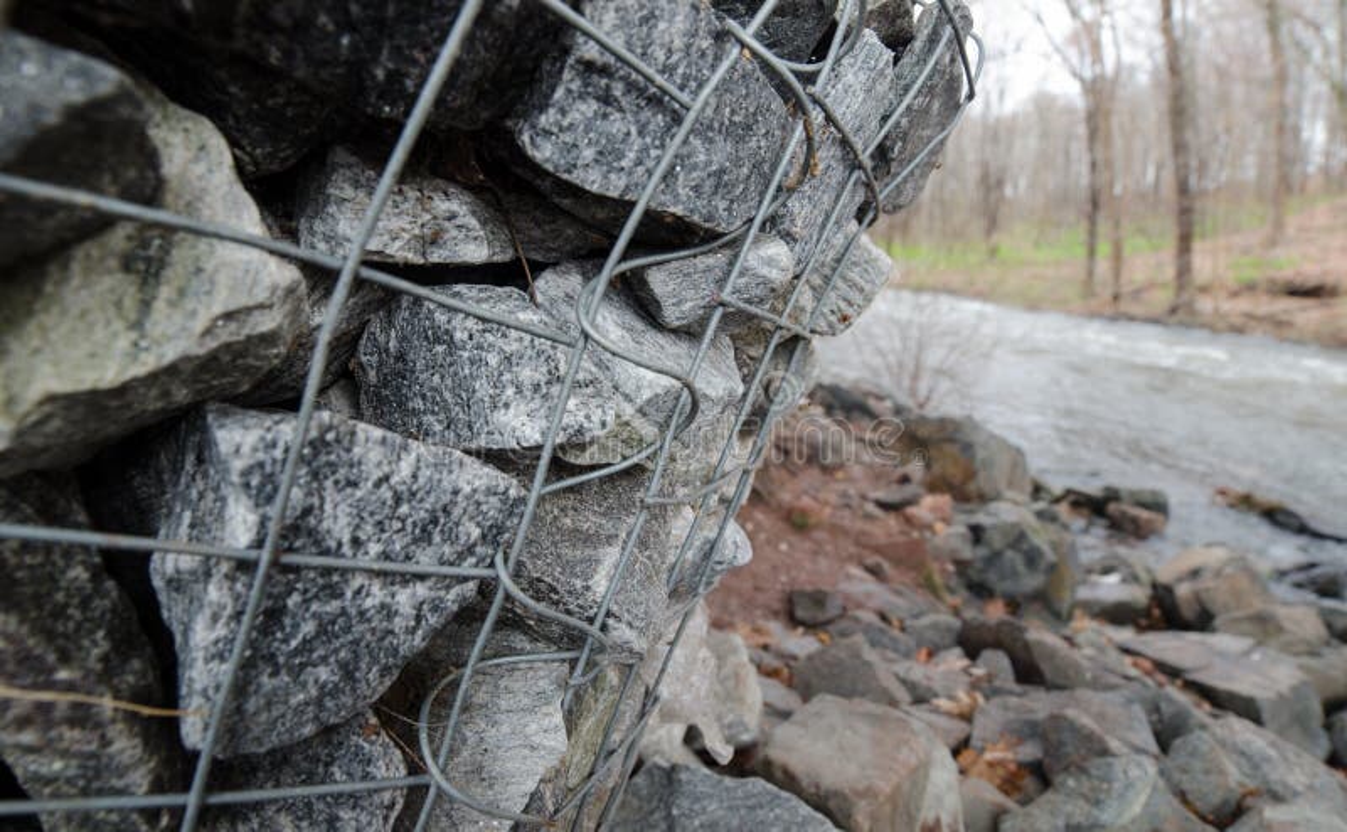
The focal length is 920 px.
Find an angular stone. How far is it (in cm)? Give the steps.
Position in the image: (531, 373)
Opposite edges: (356, 366), (740, 386)
Size in pixels = sqrt((740 - 356)^2 + (386 - 366)^2) = 385 px
Physical size: about 14.0 cm
Distance from the camera = focal length * physical size / size in pixels = 920 * 14.0 / 385 = 33.5 cm
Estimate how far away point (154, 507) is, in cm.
28.9
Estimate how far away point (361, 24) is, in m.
0.253
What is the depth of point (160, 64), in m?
0.268
